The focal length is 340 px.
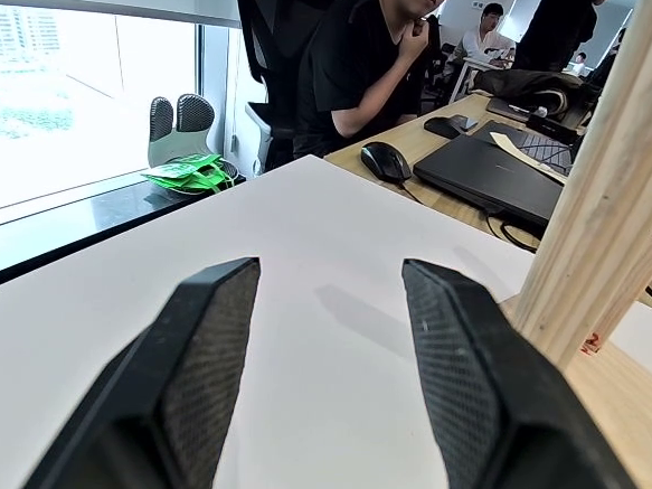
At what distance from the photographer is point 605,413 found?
0.25 m

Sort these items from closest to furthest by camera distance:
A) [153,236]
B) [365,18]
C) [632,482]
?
[632,482] < [153,236] < [365,18]

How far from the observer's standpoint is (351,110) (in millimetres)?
1013

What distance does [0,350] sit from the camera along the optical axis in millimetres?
201

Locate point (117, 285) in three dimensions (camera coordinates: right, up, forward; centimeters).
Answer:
(-15.7, -3.2, 25.9)

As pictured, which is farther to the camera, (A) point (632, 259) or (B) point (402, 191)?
(B) point (402, 191)

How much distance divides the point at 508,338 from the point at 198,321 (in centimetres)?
5.7

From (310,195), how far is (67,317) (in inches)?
11.49

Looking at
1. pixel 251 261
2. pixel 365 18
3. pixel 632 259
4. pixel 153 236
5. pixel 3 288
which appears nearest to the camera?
pixel 251 261

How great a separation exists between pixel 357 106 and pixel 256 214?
0.75 m

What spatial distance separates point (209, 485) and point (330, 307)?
22.0 centimetres

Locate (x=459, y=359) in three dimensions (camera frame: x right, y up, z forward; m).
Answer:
(0.025, -0.022, 0.063)

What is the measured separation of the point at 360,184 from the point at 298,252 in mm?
217

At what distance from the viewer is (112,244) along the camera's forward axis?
11.65 inches

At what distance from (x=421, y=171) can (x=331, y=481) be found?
0.51 meters

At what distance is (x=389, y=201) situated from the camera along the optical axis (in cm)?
48.7

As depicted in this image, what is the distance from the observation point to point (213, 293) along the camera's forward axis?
0.232 ft

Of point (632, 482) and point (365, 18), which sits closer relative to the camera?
point (632, 482)

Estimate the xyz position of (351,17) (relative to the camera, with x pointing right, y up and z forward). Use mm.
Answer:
(71, 614, 949)

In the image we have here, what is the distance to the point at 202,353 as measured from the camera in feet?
0.21

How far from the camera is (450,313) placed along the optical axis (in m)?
0.07

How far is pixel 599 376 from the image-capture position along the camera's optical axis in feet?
0.92

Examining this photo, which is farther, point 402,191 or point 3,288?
point 402,191
